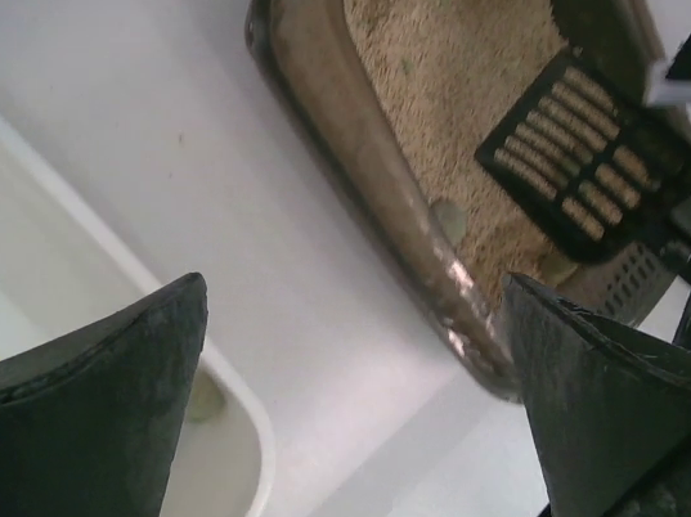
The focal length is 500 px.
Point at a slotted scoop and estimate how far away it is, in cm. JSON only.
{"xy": [595, 165], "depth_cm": 31.2}
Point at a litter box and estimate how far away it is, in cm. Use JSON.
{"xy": [300, 41], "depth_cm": 26.1}
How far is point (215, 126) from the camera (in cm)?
32.9
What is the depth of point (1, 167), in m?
0.283
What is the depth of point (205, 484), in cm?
30.7
